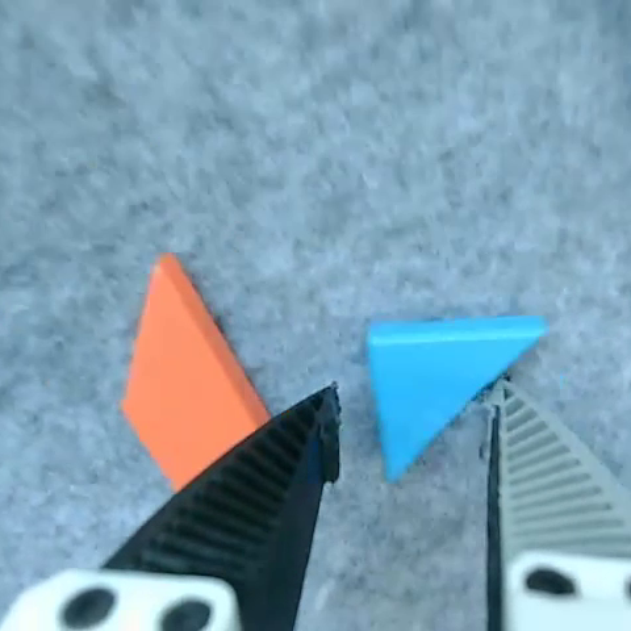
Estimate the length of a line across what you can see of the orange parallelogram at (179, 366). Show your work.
True size ≈ 2.5 cm
Edges: (122, 400), (225, 339)
Size in pixels = √((225 − 122)² + (400 − 339)²) = 120 px
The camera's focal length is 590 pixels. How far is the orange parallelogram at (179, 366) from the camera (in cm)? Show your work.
Distance from the camera = focal length × true size ÷ size in pixels = 590 × 2.5 ÷ 120 = 12.3 cm
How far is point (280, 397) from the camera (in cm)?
12.9
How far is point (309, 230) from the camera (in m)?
0.115
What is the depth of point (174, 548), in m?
0.084
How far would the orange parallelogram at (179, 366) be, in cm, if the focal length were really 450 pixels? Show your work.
Distance from the camera = focal length × true size ÷ size in pixels = 450 × 2.5 ÷ 120 = 9.4 cm
